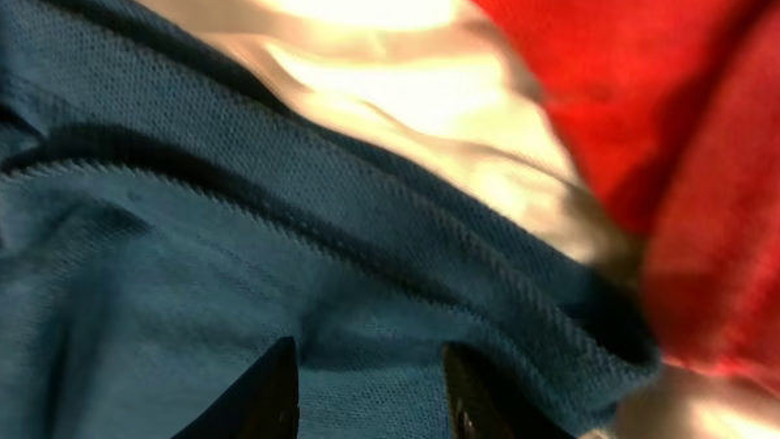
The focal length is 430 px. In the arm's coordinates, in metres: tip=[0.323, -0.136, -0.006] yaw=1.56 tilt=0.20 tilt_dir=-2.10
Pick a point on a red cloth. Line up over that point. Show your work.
Red cloth: pixel (661, 47)
Going straight down, the gripper lands at: (382, 355)
Gap right in the image ≈ 0.043 m
Gap up in the image ≈ 0.064 m
Image right, in the arm's axes = (cos(yaw), sin(yaw)) = (cos(1.56), sin(1.56)) = (0.011, 1.000)
Image up, in the arm's axes = (-sin(yaw), cos(yaw)) = (-1.000, 0.011)
Move = gap right × image right + gap up × image up = 0.043 × (0.011, 1.000) + 0.064 × (-1.000, 0.011) = (-0.064, 0.044) m
Goal = tip + move = (0.323, -0.136) + (-0.064, 0.044) = (0.259, -0.092) m
Length of the move = √((-0.064)² + 0.044²) = 0.078 m
Lined up to begin with (within 0.02 m)? 0.078 ≥ 0.02, so no
